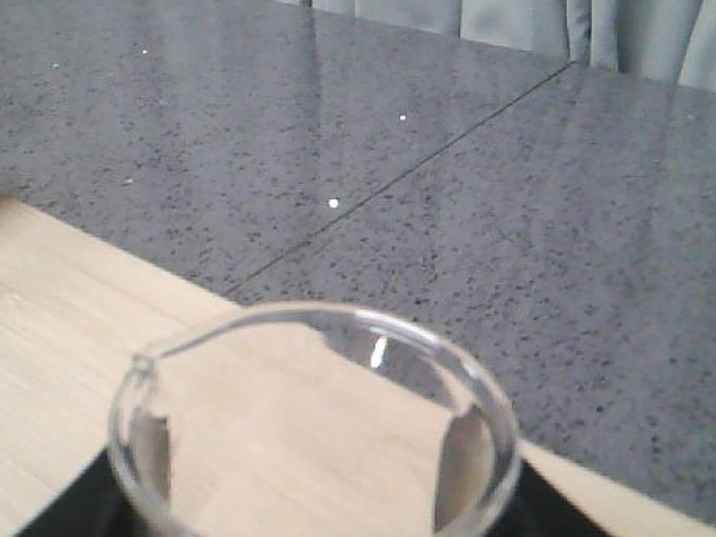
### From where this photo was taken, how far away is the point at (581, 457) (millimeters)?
203 mm.

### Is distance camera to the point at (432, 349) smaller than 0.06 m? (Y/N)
N.

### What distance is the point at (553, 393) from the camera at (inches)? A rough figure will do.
9 in.

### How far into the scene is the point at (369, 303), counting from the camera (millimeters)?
258 mm.

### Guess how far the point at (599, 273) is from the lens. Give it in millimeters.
277 mm.

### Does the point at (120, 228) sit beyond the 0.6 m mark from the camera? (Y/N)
N.

